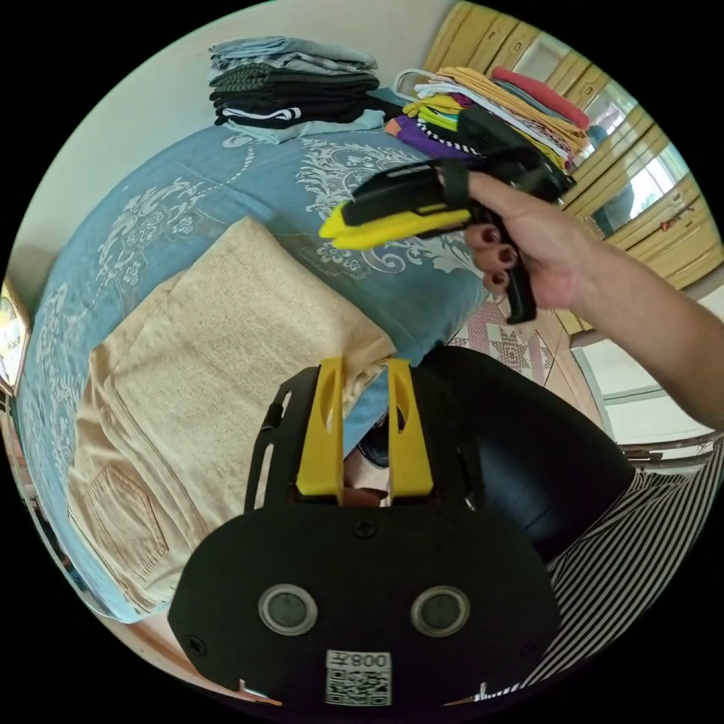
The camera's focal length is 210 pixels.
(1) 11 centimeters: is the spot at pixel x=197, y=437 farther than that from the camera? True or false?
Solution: True
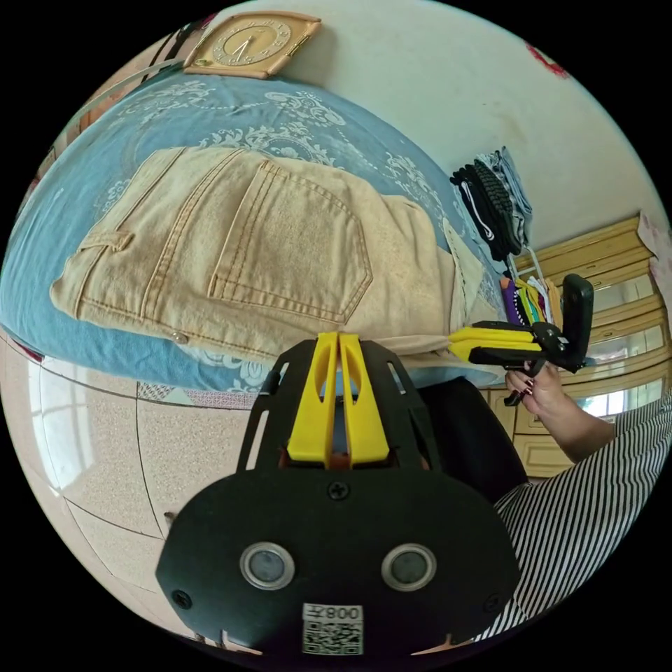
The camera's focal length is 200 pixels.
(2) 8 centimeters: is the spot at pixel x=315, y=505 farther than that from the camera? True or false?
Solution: False
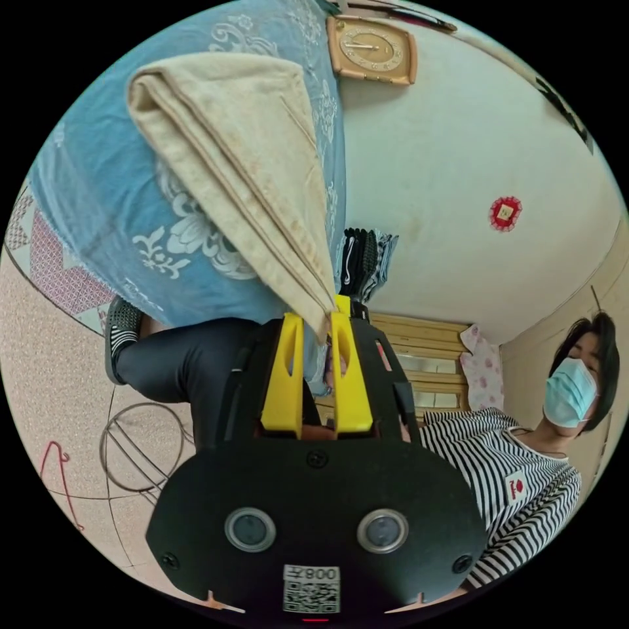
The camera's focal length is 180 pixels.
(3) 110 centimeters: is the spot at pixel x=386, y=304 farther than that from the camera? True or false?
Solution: True
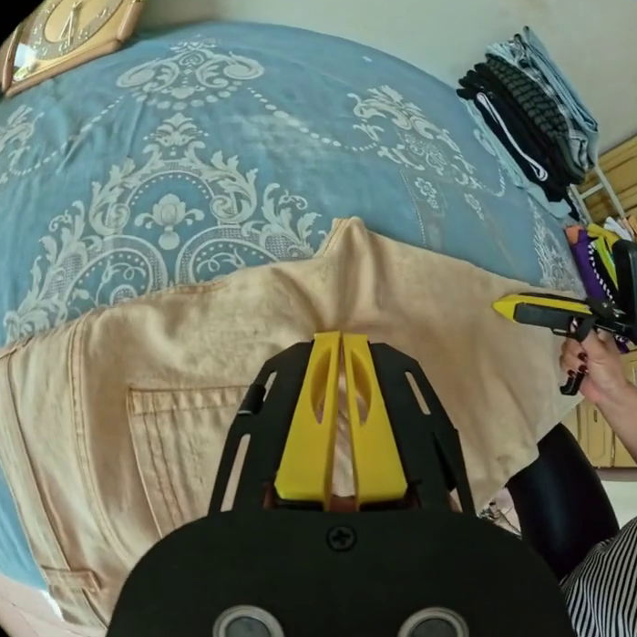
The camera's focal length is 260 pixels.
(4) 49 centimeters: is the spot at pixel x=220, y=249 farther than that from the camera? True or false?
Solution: False
